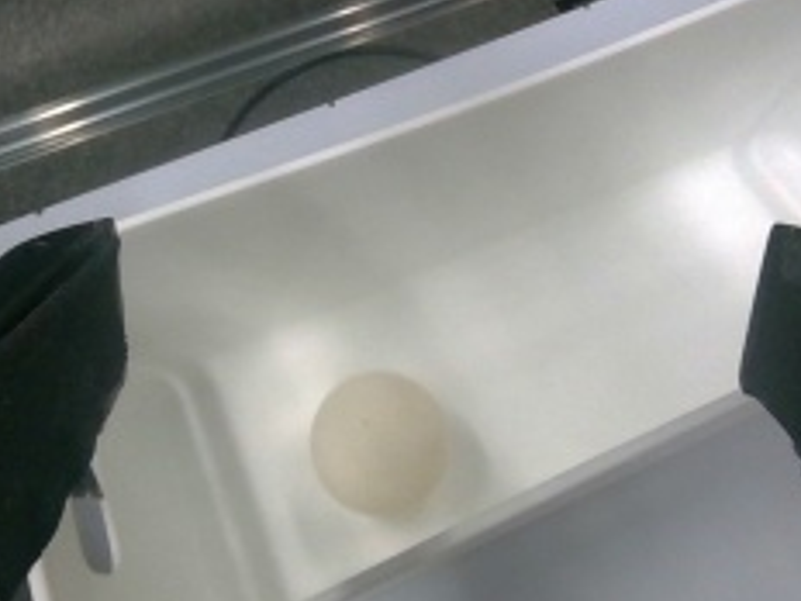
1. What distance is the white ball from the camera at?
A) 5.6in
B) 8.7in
B
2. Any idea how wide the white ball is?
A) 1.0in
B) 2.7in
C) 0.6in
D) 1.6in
D
